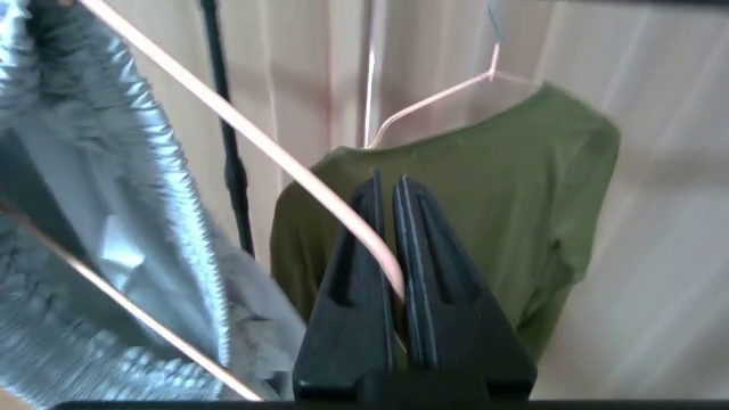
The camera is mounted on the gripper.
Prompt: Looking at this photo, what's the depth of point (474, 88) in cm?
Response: I'd say 55.7 cm.

